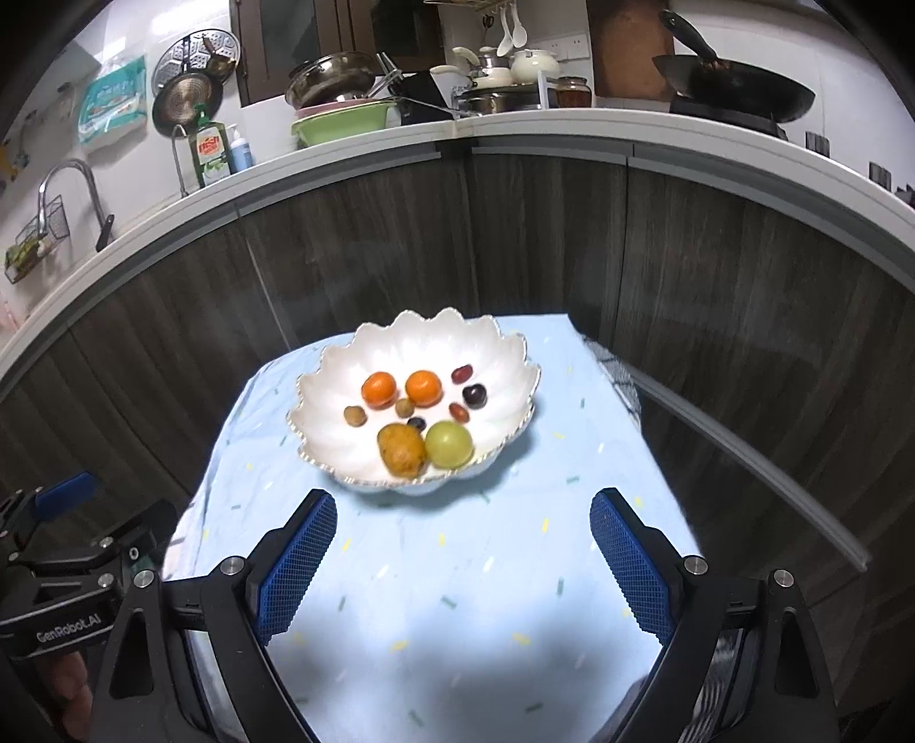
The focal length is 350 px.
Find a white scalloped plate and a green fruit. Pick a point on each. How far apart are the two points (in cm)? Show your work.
White scalloped plate: at (440, 344), depth ≈ 48.3 cm
Green fruit: at (449, 444), depth ≈ 33.7 cm
Gap in the image plane ≈ 11.9 cm
Depth gap = 48.3 - 33.7 = 14.6 cm
Straight-line distance = sqrt(gap in the image plane^2 + depth gap^2) = sqrt(11.9^2 + 14.6^2) = 18.8 cm
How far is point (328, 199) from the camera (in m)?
0.518
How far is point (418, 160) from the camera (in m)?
0.564
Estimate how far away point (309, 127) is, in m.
0.627
